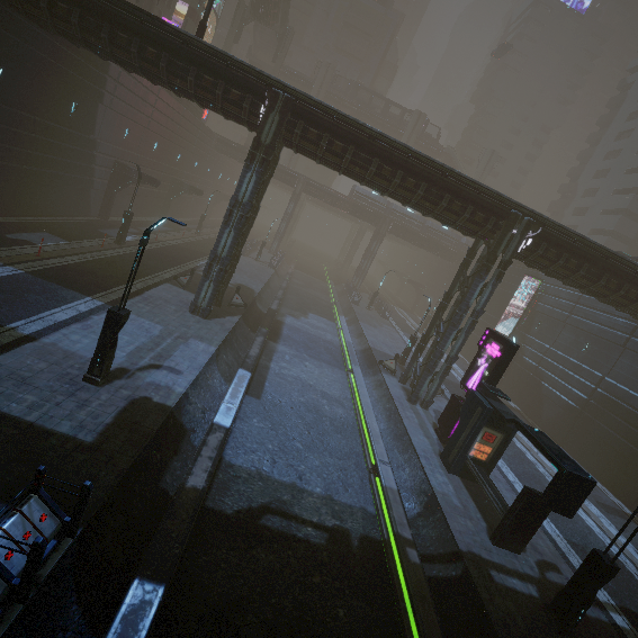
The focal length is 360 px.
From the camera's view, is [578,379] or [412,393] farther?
[578,379]

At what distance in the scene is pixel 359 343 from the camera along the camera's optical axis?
102 ft

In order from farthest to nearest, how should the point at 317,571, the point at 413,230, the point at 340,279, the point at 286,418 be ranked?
1. the point at 340,279
2. the point at 413,230
3. the point at 286,418
4. the point at 317,571

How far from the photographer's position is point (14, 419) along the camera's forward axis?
899 centimetres

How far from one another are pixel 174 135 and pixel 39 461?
36912 mm

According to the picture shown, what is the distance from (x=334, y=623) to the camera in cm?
890

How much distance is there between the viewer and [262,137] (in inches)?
681

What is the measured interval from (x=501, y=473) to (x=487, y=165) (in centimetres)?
5726

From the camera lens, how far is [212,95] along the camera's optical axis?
55.4 feet

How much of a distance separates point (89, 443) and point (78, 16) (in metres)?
18.1

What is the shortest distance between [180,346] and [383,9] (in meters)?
79.6

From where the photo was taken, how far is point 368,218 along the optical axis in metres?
52.0

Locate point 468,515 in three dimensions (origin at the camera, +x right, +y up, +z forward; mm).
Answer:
(5494, -7195, 13361)

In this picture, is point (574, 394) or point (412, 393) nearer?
point (412, 393)

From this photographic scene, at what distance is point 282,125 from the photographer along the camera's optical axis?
1725cm

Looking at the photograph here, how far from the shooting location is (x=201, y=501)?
1022 cm

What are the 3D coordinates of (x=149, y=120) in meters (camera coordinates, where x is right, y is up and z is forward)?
(-14.79, 17.29, 31.07)

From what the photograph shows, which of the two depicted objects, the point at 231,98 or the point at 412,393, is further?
the point at 412,393

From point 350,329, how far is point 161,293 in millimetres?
19256

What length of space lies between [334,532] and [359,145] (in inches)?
634

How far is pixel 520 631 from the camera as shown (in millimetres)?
9569

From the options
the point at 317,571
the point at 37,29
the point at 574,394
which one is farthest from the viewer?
the point at 574,394

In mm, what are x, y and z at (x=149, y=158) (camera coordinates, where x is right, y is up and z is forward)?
(-16378, 15573, 34544)
